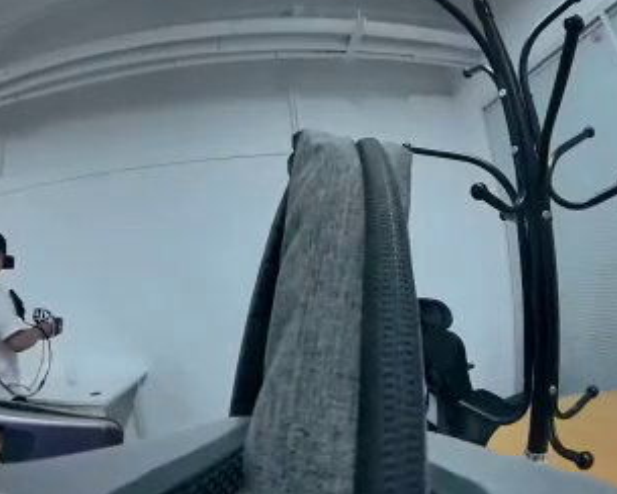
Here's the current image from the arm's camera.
- sensor-to-coat rack @ [531, 203] distance (cm): 37
- the surface at [373, 395] distance from viewpoint (cm): 8
- the surface at [221, 162] depth (from camera) (cm): 197
- the surface at [251, 205] camera range (cm): 197
